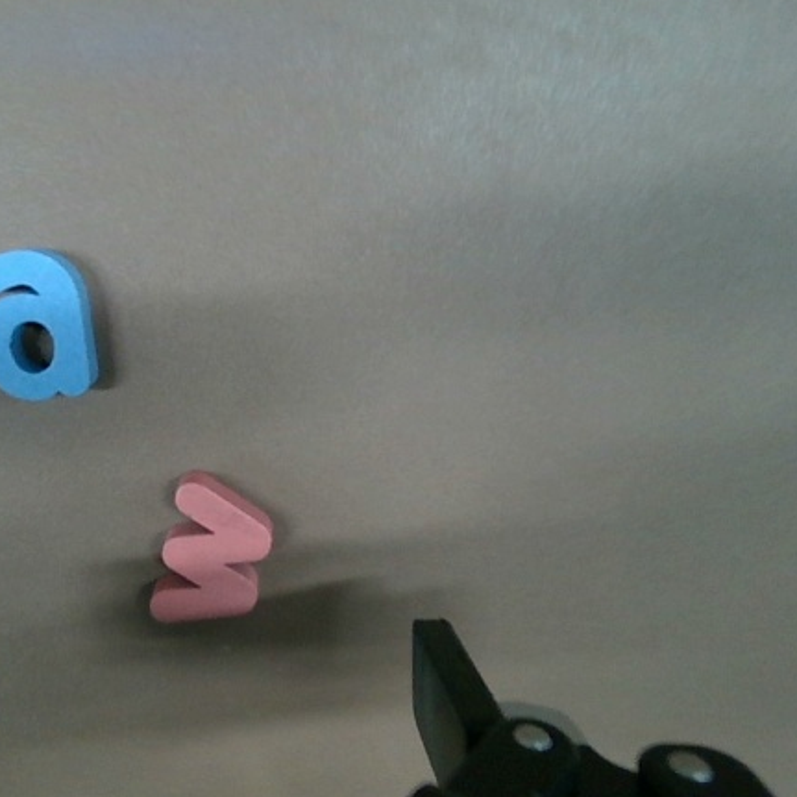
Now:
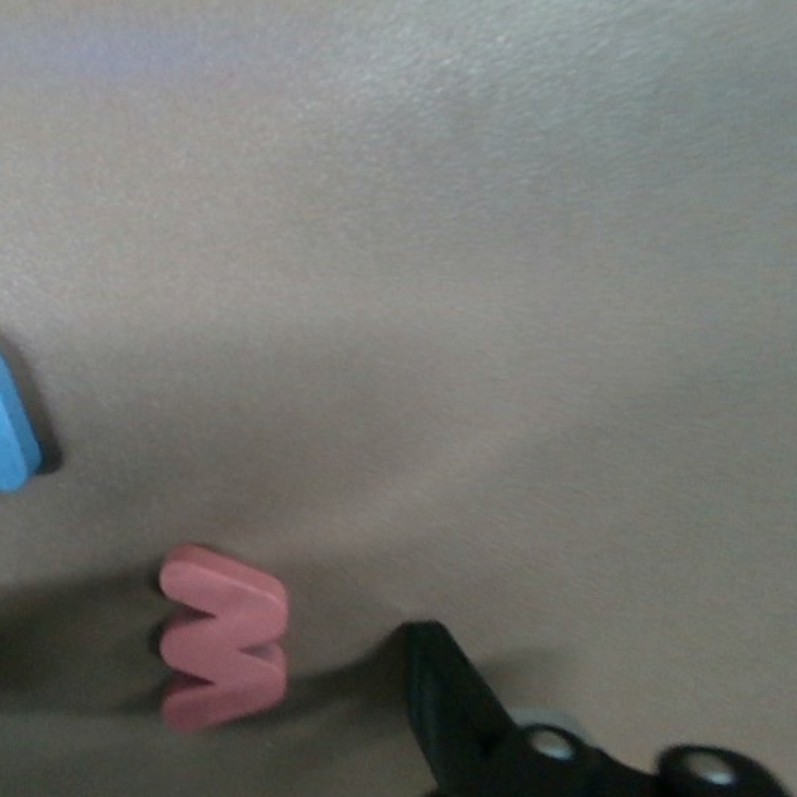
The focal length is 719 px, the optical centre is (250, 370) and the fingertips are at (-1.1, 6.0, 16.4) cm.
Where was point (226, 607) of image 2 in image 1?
[224, 527]
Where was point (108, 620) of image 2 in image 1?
[123, 517]
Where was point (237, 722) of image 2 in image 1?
[213, 619]
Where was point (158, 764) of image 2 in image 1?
[135, 646]
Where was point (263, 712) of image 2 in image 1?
[235, 616]
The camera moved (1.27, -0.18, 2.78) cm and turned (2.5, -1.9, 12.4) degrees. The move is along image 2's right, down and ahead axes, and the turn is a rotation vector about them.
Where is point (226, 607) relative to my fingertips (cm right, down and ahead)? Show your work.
Match in image 1: (224, 527)
Lens distortion: small
Without the rotation = (224, 527) rotated by (-2.5, 1.9, -12.4) degrees = (286, 559)
Disparity in x = 286 - 226 = 60 px
Pixels from centre = 286 - 250 = 36 px
Depth = (focal length · move right - pixels from centre · move ahead) / disparity = (719 · 1.27 - 36 · 2.78) / 60 = (913.13 - 100.08) / 60 = 813.05 / 60 = 13.6 cm
Right of the camera = (x - centre x) · depth / focal length = (226 - 250) · 13.6 / 719 = -0.5 cm
Down from the camera = (y - centre y) · depth / focal length = (607 - 370) · 13.6 / 719 = 4.5 cm
Offset = (right, down, depth) - fingertips = (-0.5, 4.5, 13.6) - (-1.1, 6.0, 16.4) = (0.6, -1.5, -2.8) cm
Between the fingers? maybe
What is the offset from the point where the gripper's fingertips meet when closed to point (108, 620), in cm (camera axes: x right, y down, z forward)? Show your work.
Match in image 1: (123, 517)
Lens distortion: small
Without the rotation = (123, 517) rotated by (-2.5, 1.9, -12.4) degrees = (184, 571)
Disparity in x = 184 - 108 = 76 px
Pixels from centre = 184 - 250 = -66 px
Depth = (focal length · move right - pixels from centre · move ahead) / disparity = (719 · 1.27 - (-66) · 2.78) / 76 = (913.13 - (-183.48)) / 76 = 1096.61 / 76 = 14.4 cm
Right of the camera = (x - centre x) · depth / focal length = (108 - 250) · 14.4 / 719 = -2.8 cm
Down from the camera = (y - centre y) · depth / focal length = (620 - 370) · 14.4 / 719 = 5.0 cm
Offset = (right, down, depth) - fingertips = (-2.8, 5.0, 14.4) - (-1.1, 6.0, 16.4) = (-1.7, -1.0, -2.0) cm
Between the fingers? maybe
